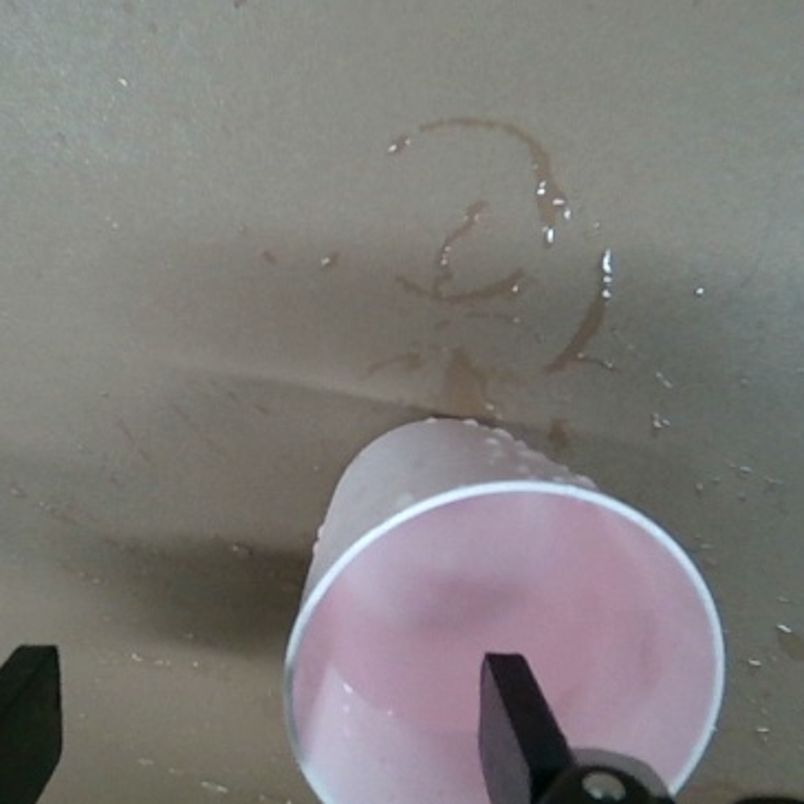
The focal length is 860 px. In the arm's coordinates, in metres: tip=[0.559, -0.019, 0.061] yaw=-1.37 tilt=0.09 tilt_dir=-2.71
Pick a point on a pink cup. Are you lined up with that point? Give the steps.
Pink cup: pixel (461, 549)
Spot straight below the gripper: (280, 573)
Offset right in the picture ≈ 0.048 m
Offset up in the picture ≈ 0.010 m
Picture right, in the arm's axes = (cos(yaw), sin(yaw)) = (cos(-1.37), sin(-1.37)) = (0.199, -0.980)
Picture up, in the arm's axes = (-sin(yaw), cos(yaw)) = (0.980, 0.199)
Move = offset right × picture right + offset up × picture up = 0.048 × (0.199, -0.980) + 0.010 × (0.980, 0.199) = (0.019, -0.045) m
Target = tip + move = (0.559, -0.019) + (0.019, -0.045) = (0.578, -0.064) m
Length of the move = √(0.019² + (-0.045)²) = 0.049 m
Lined up (within 0.02 m)? 0.049 ≥ 0.02, so no
